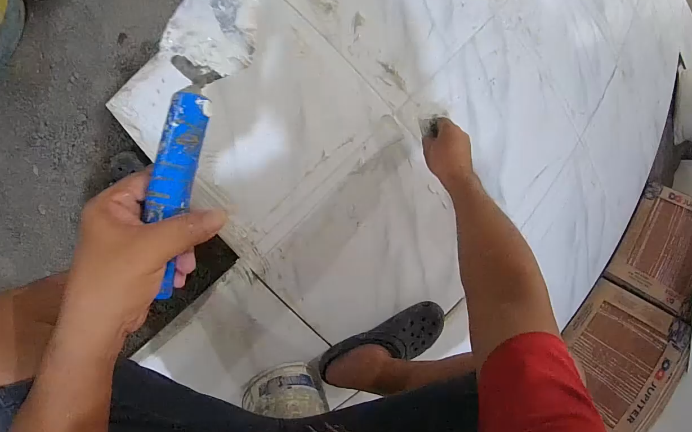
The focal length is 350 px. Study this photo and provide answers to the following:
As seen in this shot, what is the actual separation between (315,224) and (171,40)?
0.439 meters

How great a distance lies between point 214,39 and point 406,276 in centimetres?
57.2

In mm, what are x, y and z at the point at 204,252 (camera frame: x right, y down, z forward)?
(-260, 72, 609)

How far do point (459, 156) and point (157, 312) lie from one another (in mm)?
630

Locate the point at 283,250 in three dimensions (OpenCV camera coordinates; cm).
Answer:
(-11.3, 6.5, 63.3)

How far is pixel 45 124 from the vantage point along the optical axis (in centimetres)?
50.9

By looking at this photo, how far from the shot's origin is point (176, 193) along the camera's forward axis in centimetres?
21.4

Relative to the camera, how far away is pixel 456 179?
19.06 inches

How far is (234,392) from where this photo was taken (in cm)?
64.1

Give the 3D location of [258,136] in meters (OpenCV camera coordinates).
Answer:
(-0.155, -0.143, 0.598)

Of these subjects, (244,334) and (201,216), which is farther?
(244,334)

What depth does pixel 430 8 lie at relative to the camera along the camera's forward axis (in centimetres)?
63.7

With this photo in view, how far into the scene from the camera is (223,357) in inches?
24.90

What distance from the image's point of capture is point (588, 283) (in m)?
0.847

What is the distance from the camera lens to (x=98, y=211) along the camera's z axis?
181 millimetres

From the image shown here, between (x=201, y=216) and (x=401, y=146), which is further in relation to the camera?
(x=401, y=146)

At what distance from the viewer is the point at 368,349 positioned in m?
0.614

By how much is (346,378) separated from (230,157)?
0.458 metres

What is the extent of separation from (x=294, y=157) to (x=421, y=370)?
1.400 feet

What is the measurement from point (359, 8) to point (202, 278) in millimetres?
613
